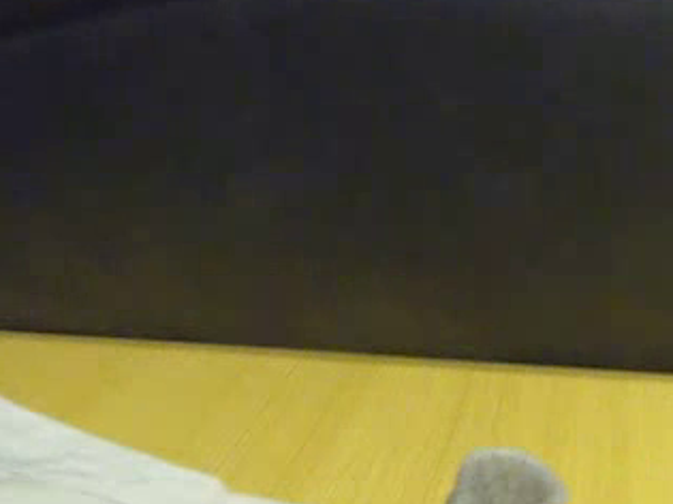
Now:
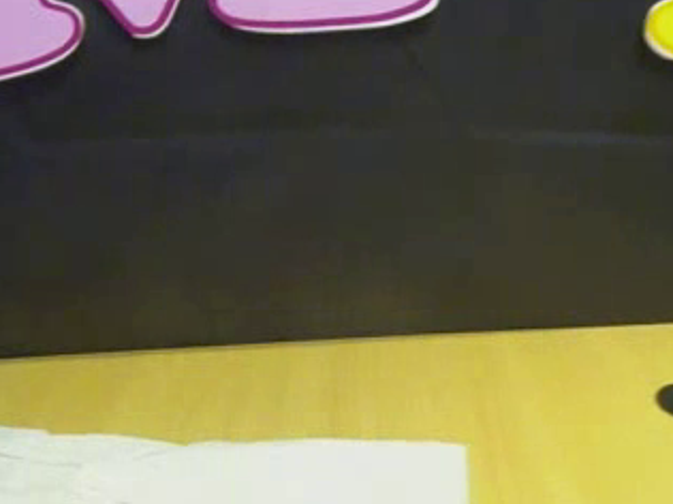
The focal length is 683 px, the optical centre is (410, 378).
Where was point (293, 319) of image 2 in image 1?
[653, 340]
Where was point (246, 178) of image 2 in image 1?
[646, 84]
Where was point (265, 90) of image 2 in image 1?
out of view
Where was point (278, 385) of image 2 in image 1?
[619, 447]
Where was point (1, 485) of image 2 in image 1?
out of view
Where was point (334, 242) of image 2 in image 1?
out of view
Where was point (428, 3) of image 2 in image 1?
out of view
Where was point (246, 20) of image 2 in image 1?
out of view
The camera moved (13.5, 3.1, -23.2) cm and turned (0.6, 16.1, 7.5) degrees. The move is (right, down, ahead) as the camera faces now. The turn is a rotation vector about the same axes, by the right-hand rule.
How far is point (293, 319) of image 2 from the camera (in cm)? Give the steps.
In image 1: (653, 340)
Lens distortion: too large to triangulate
Depth ≈ 62.6 cm
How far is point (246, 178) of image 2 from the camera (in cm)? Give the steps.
In image 1: (646, 84)
Lens distortion: too large to triangulate
Depth ≈ 50.3 cm
